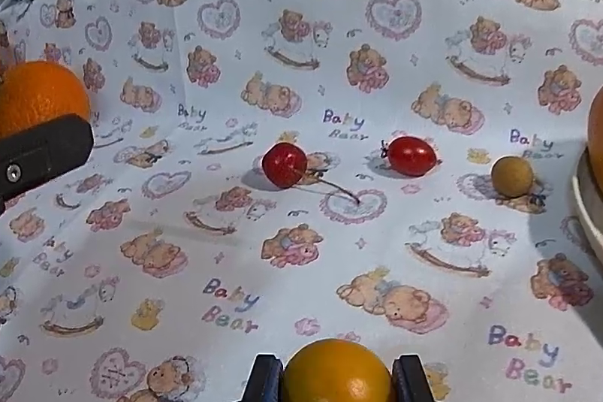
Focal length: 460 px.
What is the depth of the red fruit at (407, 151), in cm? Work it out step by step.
Real size ≈ 2.7 cm
Edge pixels: (397, 137), (424, 174)
Size in the image = √((424 − 397)² + (174 − 137)²) = 46 px
Distance from the camera = focal length × real size ÷ size in the image = 460 × 2.7 ÷ 46 = 27.0 cm
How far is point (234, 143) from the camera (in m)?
0.323
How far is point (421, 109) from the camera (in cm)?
30.4
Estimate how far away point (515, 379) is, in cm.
16.1
